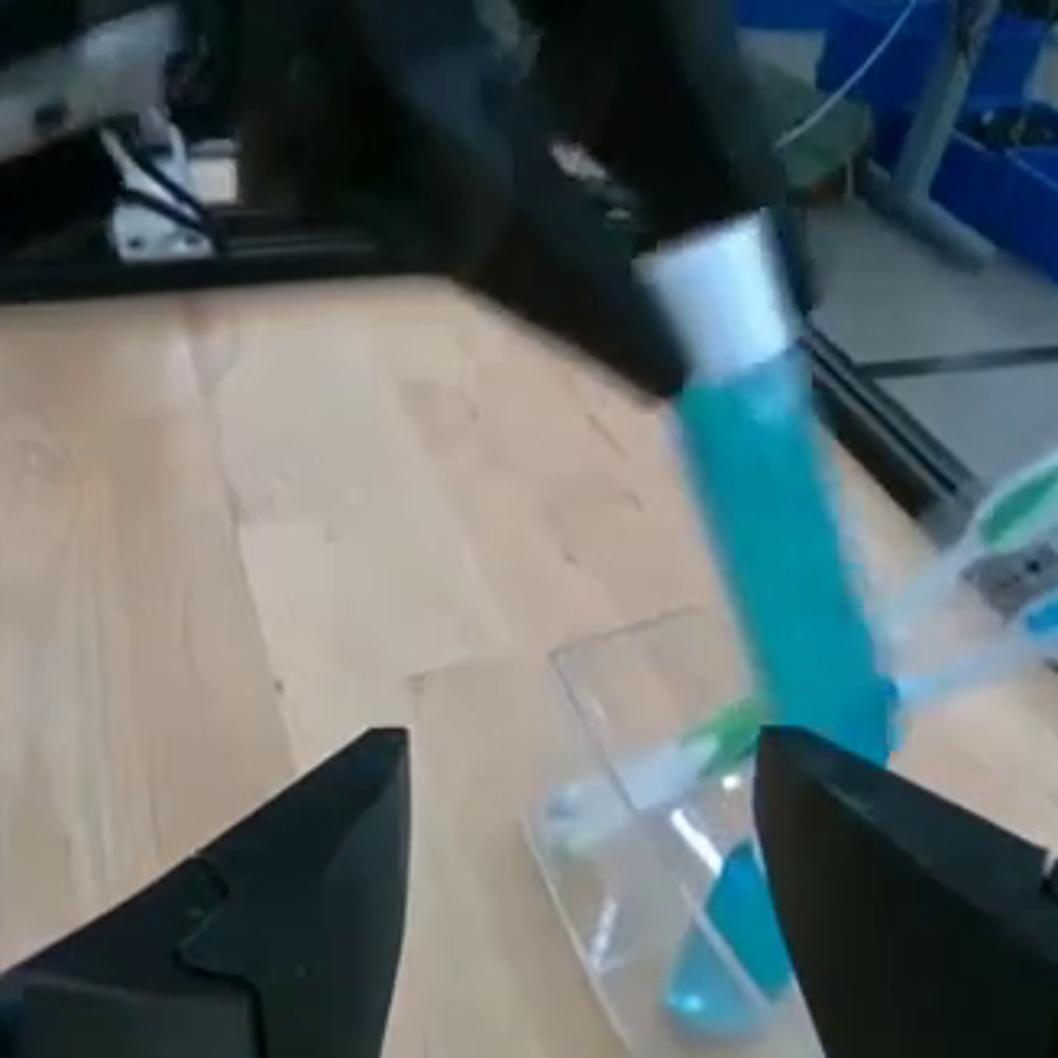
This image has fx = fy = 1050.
To grasp the white cap located at (710, 273), the gripper must open about 18 millimetres.
The distance from the camera to the white cap located at (710, 273) is 155 millimetres.
